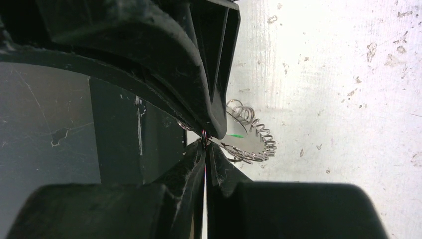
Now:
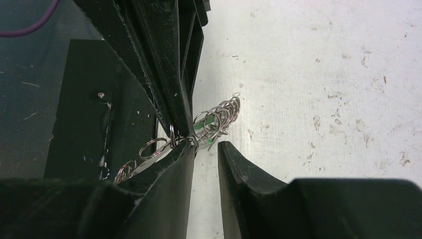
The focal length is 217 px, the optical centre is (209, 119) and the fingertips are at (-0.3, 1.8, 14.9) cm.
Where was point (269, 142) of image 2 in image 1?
[306, 77]
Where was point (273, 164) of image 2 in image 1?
[308, 101]
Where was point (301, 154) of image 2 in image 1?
[341, 90]
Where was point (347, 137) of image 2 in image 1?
[406, 70]
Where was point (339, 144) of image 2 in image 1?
[393, 78]
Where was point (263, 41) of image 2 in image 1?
out of view
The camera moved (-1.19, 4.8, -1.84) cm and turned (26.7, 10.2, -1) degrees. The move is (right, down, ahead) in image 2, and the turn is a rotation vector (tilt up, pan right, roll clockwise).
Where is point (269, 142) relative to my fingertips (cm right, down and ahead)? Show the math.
In image 1: (306, 77)
Lens distortion: small
Without the rotation = (306, 77) rotated by (-26.7, -10.2, 1) degrees = (263, 181)
Parallax in y = 181 - 142 = 39 px
Pixels from centre = 181 - 119 = 62 px
Depth = (focal length · move down - pixels from centre · move ahead) / parallax = (217 · 4.8 - 62 · (-1.84)) / 39 = (1041.6 - (-114.08)) / 39 = 1155.68 / 39 = 29.6 cm
Right of the camera ≈ 8.3 cm
Down from the camera ≈ 3.2 cm
Offset = (right, down, depth) - fingertips = (8.3, 3.2, 29.6) - (-0.3, 1.8, 14.9) = (8.6, 1.4, 14.7) cm
Would closing now pinch that exact spot? no
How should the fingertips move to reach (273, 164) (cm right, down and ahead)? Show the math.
In image 1: (308, 101)
Lens distortion: small
Without the rotation = (308, 101) rotated by (-26.7, -10.2, 1) degrees = (269, 206)
Parallax in y = 206 - 164 = 42 px
Pixels from centre = 206 - 119 = 87 px
Depth = (focal length · move down - pixels from centre · move ahead) / parallax = (217 · 4.8 - 87 · (-1.84)) / 42 = (1041.6 - (-160.08)) / 42 = 1201.68 / 42 = 28.6 cm
Right of the camera = (x - centre x) · depth / focal length = (273 - 209) · 28.6 / 217 = 8.4 cm
Down from the camera = (y - centre y) · depth / focal length = (164 - 119) · 28.6 / 217 = 5.9 cm
Offset = (right, down, depth) - fingertips = (8.4, 5.9, 28.6) - (-0.3, 1.8, 14.9) = (8.7, 4.1, 13.7) cm
Would closing now pinch that exact spot? no
